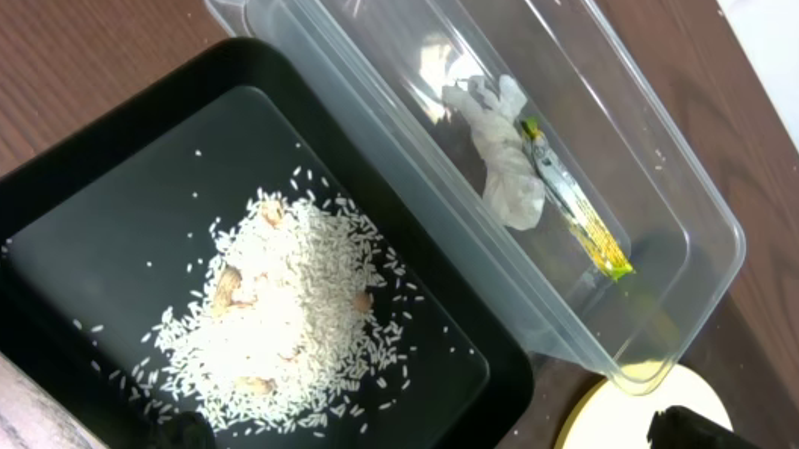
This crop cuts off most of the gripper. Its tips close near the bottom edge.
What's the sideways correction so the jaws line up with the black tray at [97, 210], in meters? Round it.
Left: 0.17 metres.

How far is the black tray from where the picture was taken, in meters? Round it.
Roughly 0.26 metres.

